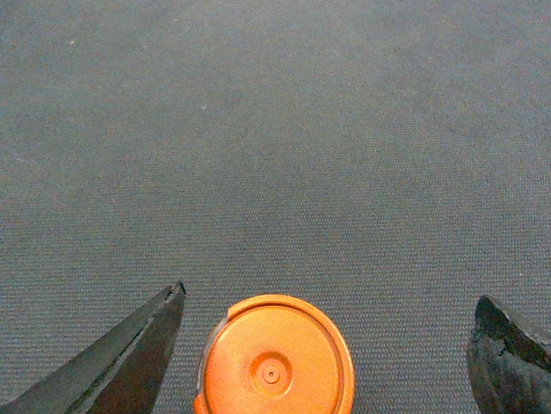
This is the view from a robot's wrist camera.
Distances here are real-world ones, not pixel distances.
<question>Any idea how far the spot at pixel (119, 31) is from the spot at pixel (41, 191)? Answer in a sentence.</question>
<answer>The distance is about 221 mm.</answer>
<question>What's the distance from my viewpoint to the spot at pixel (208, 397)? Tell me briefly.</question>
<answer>About 94 mm from the camera.</answer>
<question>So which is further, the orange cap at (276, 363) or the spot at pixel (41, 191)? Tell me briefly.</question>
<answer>Farther: the spot at pixel (41, 191)</answer>
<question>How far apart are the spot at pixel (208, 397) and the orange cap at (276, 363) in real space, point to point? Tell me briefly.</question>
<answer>Straight line: 20 mm.</answer>
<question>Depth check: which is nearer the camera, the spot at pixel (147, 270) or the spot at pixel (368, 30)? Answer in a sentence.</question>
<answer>The spot at pixel (147, 270) is in front.</answer>
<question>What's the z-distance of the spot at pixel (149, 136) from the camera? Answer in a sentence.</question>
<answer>It's roughly 276 mm from the lens.</answer>
